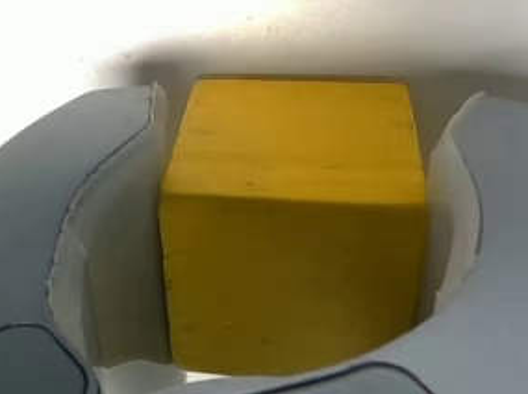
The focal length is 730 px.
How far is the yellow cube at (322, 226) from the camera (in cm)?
10.8
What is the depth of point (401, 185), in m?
0.108
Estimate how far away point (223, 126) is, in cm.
12.5
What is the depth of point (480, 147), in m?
0.091
